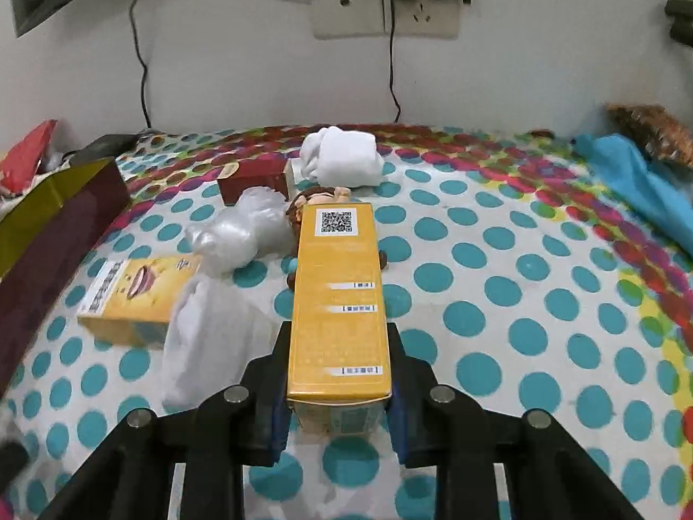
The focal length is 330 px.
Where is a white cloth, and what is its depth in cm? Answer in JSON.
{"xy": [338, 157], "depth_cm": 25.4}
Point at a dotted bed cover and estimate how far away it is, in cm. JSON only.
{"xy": [533, 289], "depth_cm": 17.6}
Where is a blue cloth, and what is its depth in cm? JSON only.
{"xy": [612, 157], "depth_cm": 24.9}
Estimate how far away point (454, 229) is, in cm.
22.6
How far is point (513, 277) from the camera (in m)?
0.18
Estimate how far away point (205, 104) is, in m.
0.42
